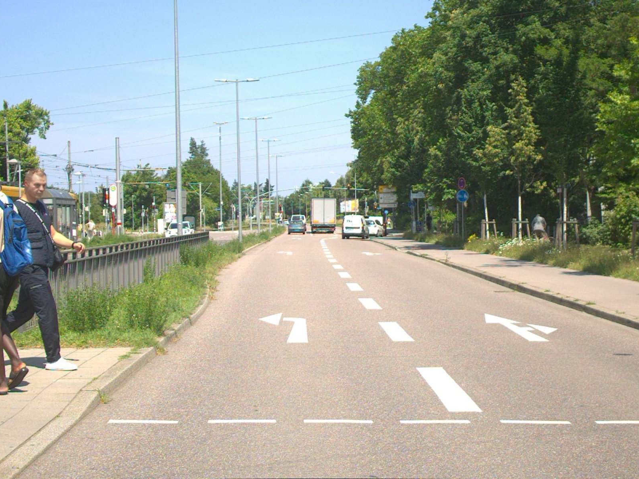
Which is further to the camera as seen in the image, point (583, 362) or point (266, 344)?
point (266, 344)

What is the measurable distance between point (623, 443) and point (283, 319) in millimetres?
11025

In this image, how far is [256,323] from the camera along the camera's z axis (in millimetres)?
19265

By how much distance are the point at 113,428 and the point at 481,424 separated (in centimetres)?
264

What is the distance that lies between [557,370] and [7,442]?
634 centimetres

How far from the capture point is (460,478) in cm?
790

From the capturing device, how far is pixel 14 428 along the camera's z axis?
930cm

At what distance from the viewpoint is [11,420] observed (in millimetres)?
9726

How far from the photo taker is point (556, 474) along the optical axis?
8138 millimetres

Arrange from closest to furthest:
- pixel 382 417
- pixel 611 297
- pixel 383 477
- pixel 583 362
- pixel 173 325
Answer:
pixel 383 477 < pixel 382 417 < pixel 583 362 < pixel 173 325 < pixel 611 297

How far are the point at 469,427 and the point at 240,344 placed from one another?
664 cm

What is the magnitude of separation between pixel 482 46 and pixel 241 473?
2131 inches

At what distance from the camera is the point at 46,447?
873 cm

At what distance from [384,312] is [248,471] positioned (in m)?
13.6

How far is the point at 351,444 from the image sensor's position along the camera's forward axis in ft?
30.1

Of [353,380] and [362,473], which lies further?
[353,380]

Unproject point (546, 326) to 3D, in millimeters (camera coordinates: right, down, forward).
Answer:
(3091, 1184, 18671)

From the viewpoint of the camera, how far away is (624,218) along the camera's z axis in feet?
166

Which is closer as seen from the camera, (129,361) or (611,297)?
(129,361)

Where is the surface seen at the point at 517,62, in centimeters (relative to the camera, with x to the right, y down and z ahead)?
(846, -749, 5845)

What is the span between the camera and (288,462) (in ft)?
27.4

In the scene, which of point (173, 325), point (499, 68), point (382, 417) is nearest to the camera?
point (382, 417)

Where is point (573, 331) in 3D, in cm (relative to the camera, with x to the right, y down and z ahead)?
(336, 121, 1808)
